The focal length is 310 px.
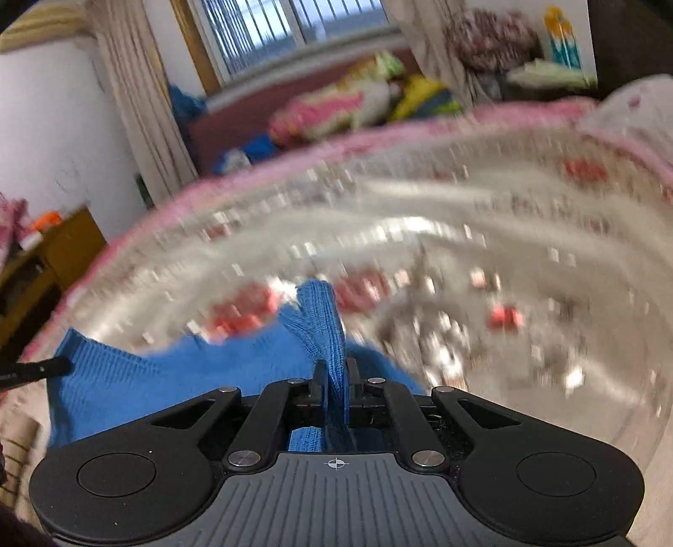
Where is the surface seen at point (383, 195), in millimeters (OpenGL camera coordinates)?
(69, 143, -452)

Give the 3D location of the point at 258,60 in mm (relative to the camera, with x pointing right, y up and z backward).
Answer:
(-573, 1667, -1772)

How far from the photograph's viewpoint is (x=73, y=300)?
0.639 metres

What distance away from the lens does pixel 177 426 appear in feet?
0.218

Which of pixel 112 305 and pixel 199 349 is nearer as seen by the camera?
pixel 199 349

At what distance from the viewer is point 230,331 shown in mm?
318

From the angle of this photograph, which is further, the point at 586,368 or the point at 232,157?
the point at 232,157

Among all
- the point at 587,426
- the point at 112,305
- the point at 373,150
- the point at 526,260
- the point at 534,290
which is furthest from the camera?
the point at 373,150

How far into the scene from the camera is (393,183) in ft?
1.571

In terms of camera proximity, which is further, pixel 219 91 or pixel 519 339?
pixel 219 91

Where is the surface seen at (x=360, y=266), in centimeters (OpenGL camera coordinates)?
(2.5, 2.7, -33.6)

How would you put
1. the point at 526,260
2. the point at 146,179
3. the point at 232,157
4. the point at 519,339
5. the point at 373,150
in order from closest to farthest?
the point at 519,339 → the point at 526,260 → the point at 373,150 → the point at 232,157 → the point at 146,179

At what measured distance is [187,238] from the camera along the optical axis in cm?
59.7

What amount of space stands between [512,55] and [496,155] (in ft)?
4.039

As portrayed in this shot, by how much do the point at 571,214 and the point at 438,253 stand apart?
0.193m

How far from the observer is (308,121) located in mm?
1365

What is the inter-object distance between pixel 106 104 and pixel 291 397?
267.9 centimetres

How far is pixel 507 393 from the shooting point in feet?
0.586

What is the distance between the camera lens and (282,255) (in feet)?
1.339

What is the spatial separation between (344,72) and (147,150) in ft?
4.683

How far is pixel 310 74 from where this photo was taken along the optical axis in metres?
1.561

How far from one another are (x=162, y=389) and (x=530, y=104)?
1190 millimetres

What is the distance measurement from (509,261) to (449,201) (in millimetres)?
148
